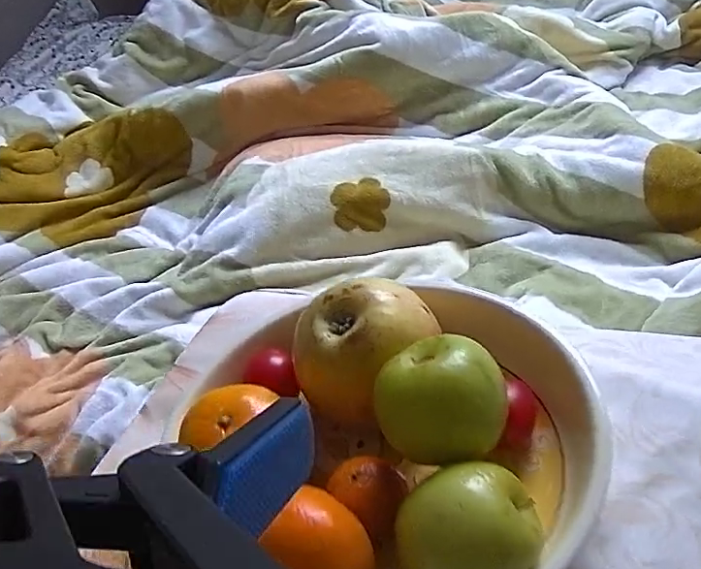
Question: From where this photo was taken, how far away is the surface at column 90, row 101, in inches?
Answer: The surface at column 90, row 101 appears at a camera distance of 40.4 inches.

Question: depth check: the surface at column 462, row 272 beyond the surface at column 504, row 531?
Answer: yes

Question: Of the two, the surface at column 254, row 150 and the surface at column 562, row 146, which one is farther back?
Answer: Comparing the surface at column 254, row 150 with the surface at column 562, row 146, the object at greater depth is the surface at column 254, row 150.

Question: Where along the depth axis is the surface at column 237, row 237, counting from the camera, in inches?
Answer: The distance from the camera to the surface at column 237, row 237 is 30.8 inches.

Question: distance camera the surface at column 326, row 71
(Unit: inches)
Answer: Seen from the camera, the surface at column 326, row 71 lies at a depth of 35.0 inches.

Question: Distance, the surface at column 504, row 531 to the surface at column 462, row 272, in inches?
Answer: The distance from the surface at column 504, row 531 to the surface at column 462, row 272 is 18.6 inches.

